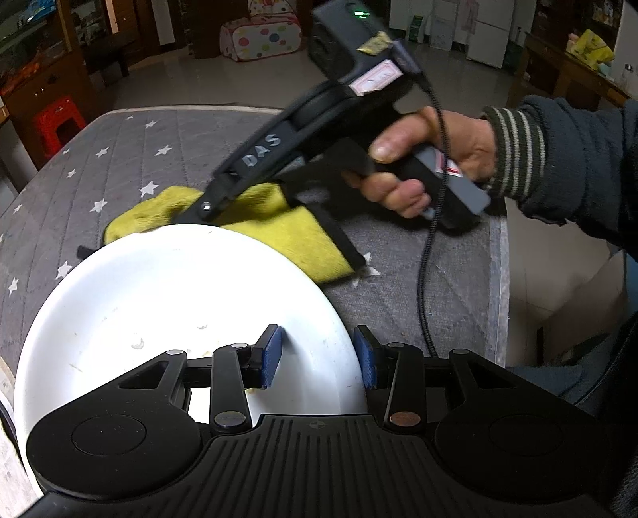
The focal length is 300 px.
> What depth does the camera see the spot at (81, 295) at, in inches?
Seen from the camera, the spot at (81, 295) lies at a depth of 6.1 inches.
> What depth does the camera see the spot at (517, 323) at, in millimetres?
Measured from the camera, the spot at (517, 323) is 902 millimetres away.
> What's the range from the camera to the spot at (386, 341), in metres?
From the lens, the spot at (386, 341) is about 0.181 metres away.
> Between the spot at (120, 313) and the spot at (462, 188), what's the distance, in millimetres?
Going straight from the spot at (120, 313) to the spot at (462, 188) covers 256 millimetres.
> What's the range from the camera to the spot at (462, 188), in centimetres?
Measured from the camera, the spot at (462, 188) is 19.3 centimetres away.
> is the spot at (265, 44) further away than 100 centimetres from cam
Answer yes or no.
yes
